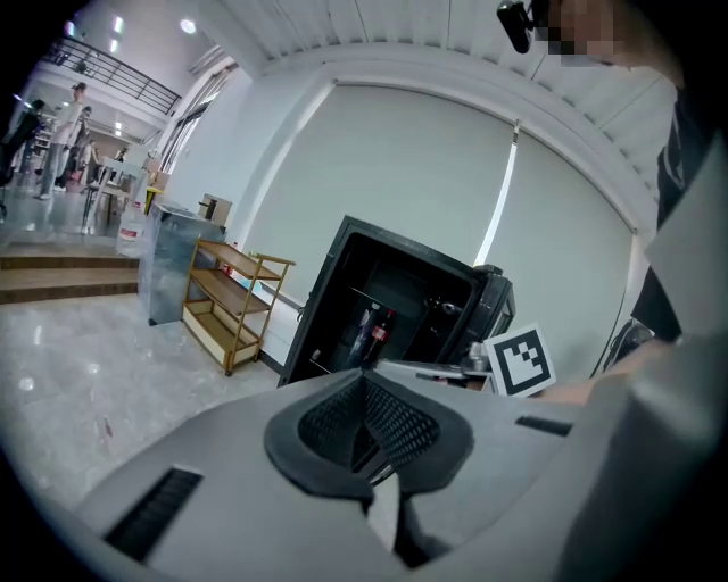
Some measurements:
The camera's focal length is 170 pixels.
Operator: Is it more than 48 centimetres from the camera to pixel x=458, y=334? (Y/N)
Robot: N
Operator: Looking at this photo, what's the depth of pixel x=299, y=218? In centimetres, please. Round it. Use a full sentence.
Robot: From the viewpoint of this photo, pixel x=299, y=218 is 123 centimetres away.
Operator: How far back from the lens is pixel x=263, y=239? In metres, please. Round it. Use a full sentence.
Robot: Pixel x=263, y=239 lies at roughly 1.32 metres from the camera.
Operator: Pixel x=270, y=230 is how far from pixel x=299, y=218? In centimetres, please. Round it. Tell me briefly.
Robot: Straight-line distance, pixel x=299, y=218 to pixel x=270, y=230: 30 centimetres.
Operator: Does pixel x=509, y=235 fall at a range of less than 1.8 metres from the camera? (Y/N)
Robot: Y
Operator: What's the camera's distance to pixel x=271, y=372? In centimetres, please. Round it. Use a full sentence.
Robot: The camera sees pixel x=271, y=372 at a depth of 112 centimetres.
